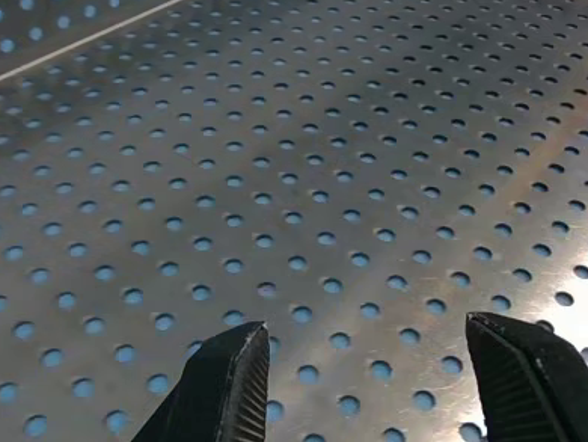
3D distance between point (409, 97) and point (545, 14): 12.2 centimeters
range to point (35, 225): 22.0 centimeters
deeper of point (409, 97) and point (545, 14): point (545, 14)
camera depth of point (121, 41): 31.2 centimeters
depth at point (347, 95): 28.3 centimeters
